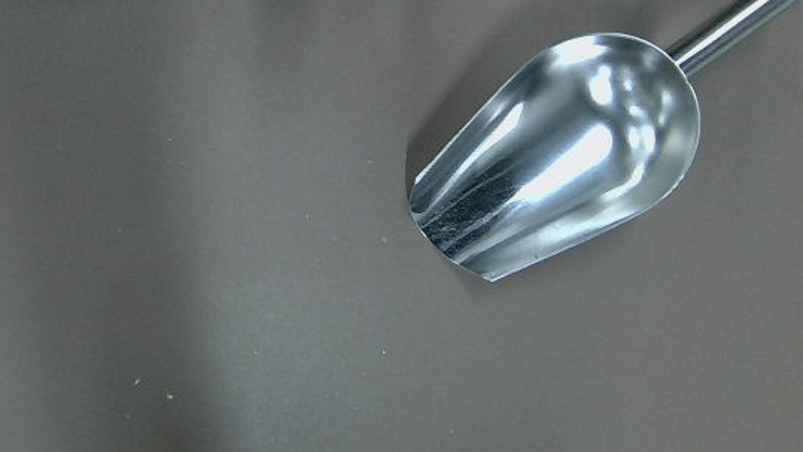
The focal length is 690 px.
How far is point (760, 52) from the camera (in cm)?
38.5
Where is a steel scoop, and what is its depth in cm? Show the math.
Position in the image: (565, 154)
Edges: (582, 36), (662, 196)
Size in the image = sqrt((662 - 582)^2 + (196 - 36)^2) = 179 px
Actual size ≈ 9.1 cm
Distance = focal length * actual size / size in the image = 690 * 9.1 / 179 = 35.1 cm
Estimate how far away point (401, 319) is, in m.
0.382
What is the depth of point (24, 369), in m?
0.366
